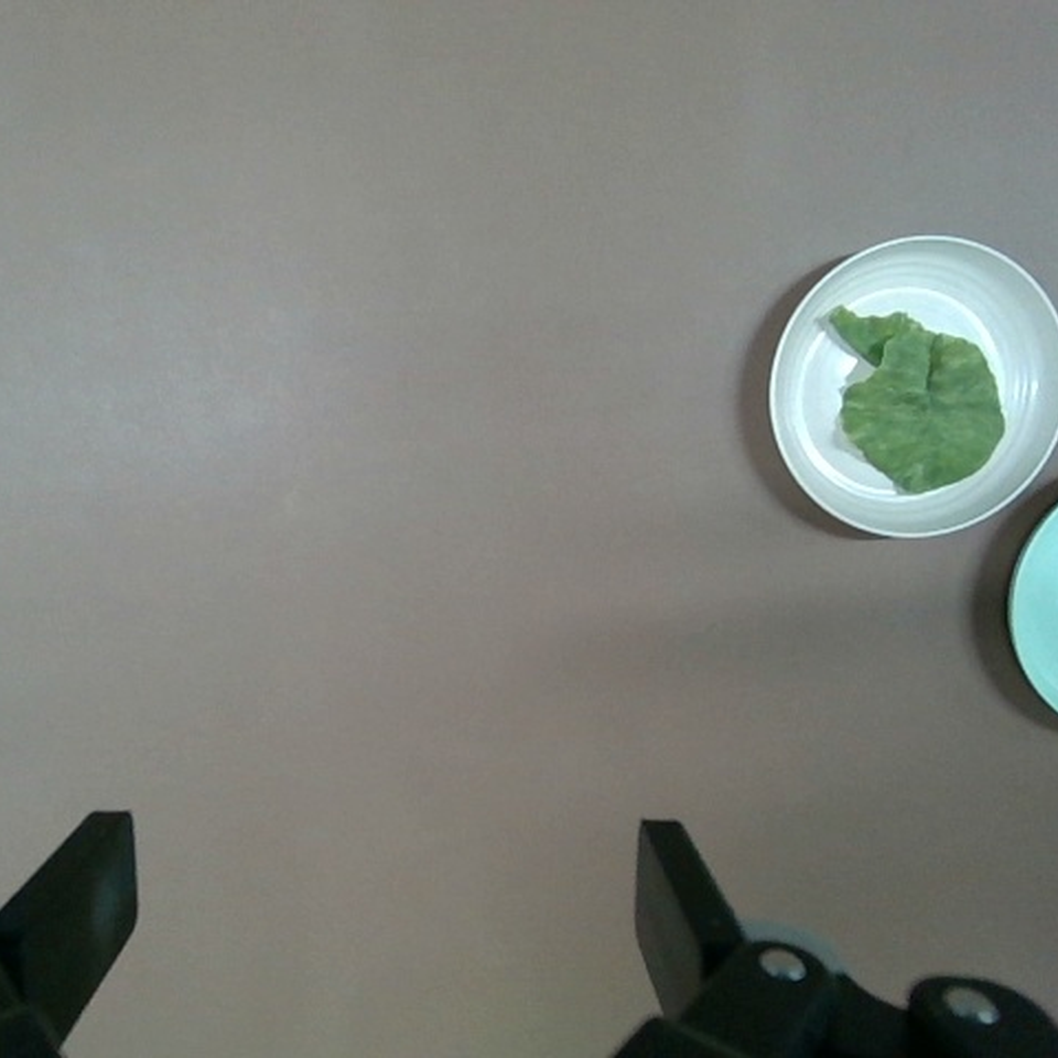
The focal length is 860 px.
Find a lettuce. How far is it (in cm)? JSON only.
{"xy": [922, 402], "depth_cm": 56.8}
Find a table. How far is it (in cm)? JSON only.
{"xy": [382, 873], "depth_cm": 63.3}
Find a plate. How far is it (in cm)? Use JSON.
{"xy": [1030, 351], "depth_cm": 56.4}
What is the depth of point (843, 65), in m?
0.56
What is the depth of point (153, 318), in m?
0.59
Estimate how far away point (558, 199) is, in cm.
57.5
